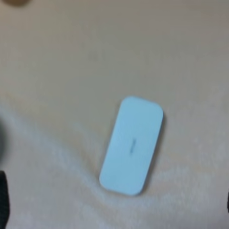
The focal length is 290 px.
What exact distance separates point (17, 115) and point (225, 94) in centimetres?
30.2

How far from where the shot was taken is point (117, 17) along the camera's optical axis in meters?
0.413

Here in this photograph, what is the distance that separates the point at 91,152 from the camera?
40.7 centimetres

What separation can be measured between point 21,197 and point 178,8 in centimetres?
34.5

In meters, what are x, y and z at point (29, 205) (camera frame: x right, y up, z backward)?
(-0.114, -0.123, -0.394)

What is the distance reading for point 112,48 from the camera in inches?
16.22

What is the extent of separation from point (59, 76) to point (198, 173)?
0.246 m

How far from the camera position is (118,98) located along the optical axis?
1.356ft

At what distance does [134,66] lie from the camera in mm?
417

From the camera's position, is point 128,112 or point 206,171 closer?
point 128,112

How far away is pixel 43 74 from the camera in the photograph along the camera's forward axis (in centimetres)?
39.7

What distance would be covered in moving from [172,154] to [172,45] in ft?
0.521

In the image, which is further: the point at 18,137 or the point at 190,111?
the point at 190,111

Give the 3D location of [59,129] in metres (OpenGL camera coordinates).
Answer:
(-0.077, -0.021, -0.400)

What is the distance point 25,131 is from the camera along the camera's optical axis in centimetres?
39.4

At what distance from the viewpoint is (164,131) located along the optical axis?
1.390 feet
